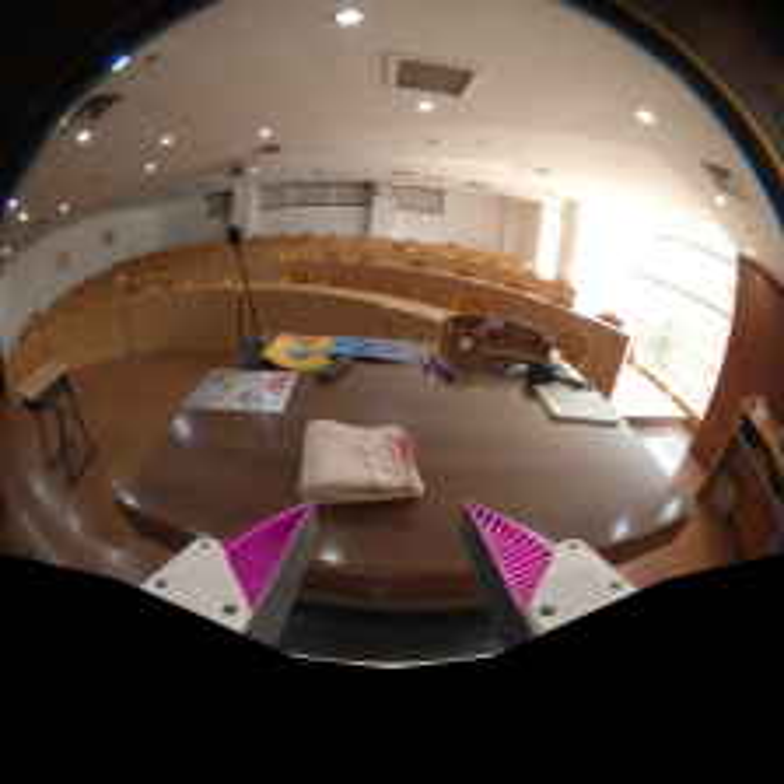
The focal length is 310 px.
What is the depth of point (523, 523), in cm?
43.7
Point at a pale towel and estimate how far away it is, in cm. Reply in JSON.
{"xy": [341, 463], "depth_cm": 47.4}
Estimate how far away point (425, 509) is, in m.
0.46
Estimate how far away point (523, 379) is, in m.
0.93
